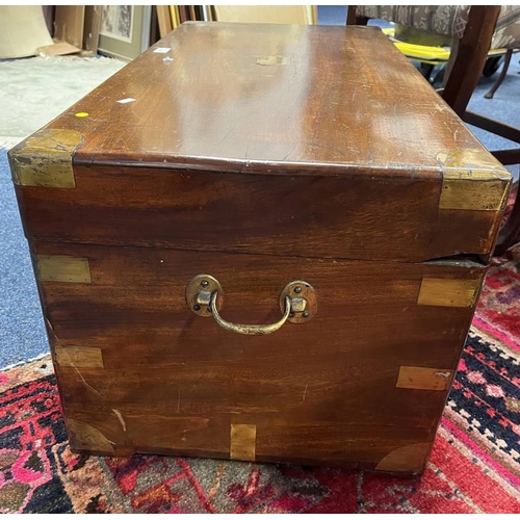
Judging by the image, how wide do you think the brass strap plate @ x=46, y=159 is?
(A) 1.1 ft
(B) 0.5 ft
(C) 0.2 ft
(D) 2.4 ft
(C)
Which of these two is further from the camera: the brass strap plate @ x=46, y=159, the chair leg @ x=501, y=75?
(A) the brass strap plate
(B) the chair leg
(B)
